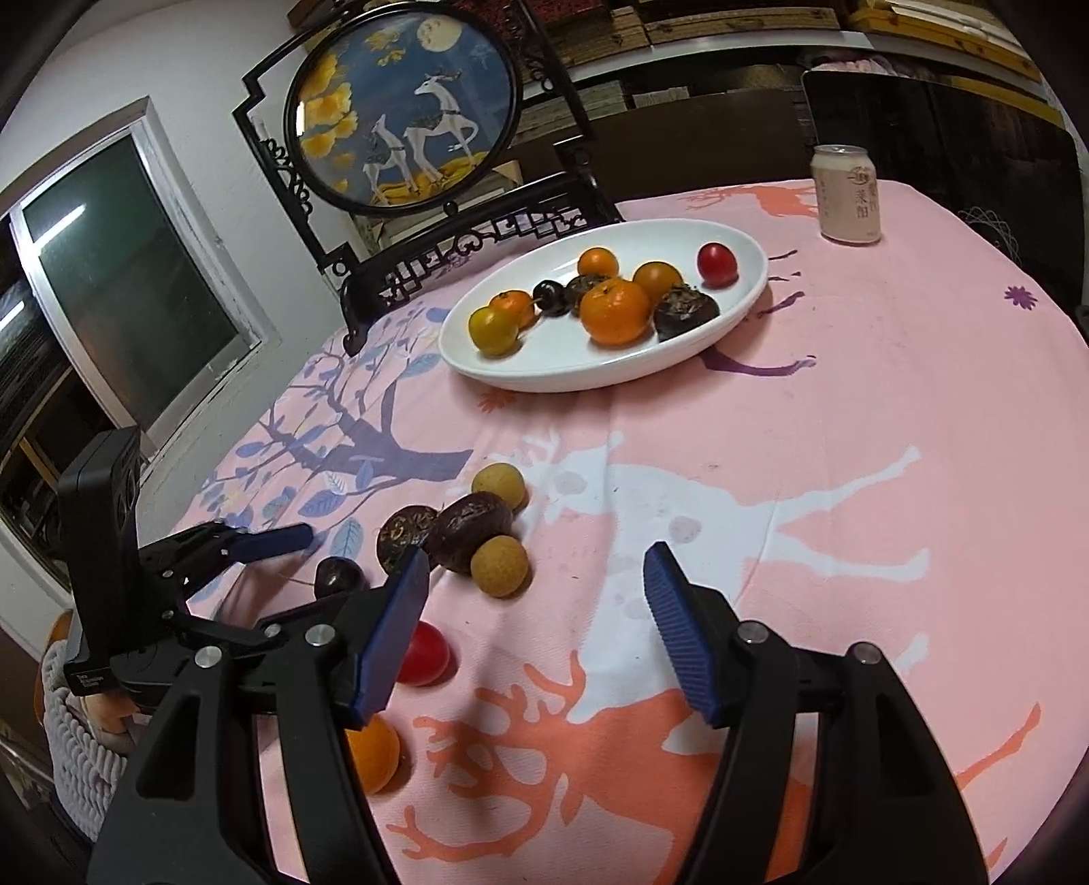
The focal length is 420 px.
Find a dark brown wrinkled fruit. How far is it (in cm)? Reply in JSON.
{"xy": [474, 517], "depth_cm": 17.1}
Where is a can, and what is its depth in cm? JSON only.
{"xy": [849, 210], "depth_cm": 24.7}
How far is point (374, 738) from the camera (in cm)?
11.6
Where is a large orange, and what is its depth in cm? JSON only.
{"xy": [614, 312], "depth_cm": 24.6}
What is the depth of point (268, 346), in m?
1.176
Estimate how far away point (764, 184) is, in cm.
45.1
